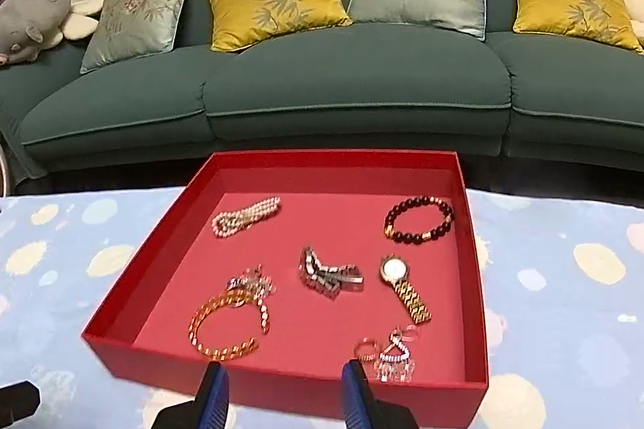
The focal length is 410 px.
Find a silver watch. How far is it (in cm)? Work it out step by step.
Location: (328, 276)
Opposite edges: (300, 264), (361, 289)
Span in the image = sqrt((361 - 300)**2 + (289 - 264)**2) = 66 px
Real span ~ 4.9 cm
Depth = focal length * real span / span in the image = 410 * 4.9 / 66 = 30.4 cm
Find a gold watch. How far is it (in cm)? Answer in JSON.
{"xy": [405, 288], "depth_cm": 28.8}
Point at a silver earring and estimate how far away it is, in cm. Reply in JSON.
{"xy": [253, 285], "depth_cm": 31.9}
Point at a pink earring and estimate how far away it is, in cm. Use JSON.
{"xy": [391, 352], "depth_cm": 25.5}
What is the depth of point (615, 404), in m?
0.19
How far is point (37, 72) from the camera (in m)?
1.15
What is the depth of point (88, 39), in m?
1.31
